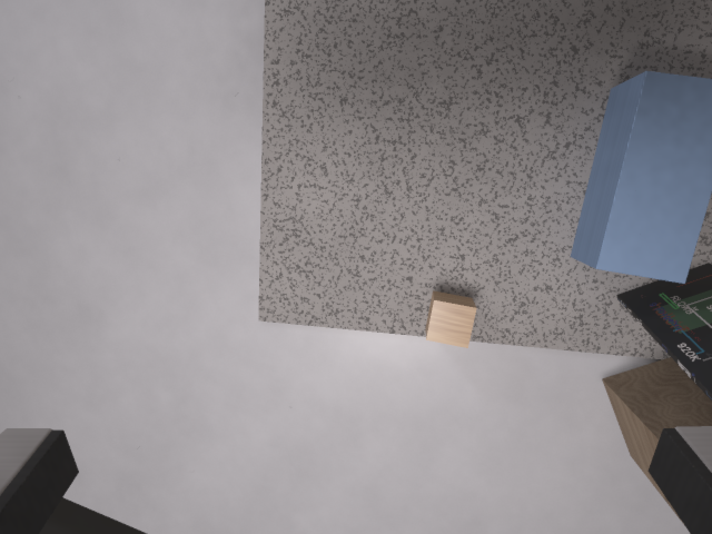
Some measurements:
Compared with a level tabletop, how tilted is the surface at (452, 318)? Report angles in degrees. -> 0 degrees
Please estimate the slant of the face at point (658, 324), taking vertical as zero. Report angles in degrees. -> 20 degrees
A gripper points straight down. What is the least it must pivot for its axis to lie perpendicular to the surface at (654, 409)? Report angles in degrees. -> 90 degrees
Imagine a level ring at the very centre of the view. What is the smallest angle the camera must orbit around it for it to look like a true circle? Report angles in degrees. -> 12 degrees
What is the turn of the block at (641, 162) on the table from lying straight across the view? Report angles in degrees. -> 81 degrees
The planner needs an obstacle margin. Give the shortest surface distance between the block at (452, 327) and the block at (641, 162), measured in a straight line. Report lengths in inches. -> 3 inches
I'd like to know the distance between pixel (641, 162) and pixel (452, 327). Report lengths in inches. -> 6 inches
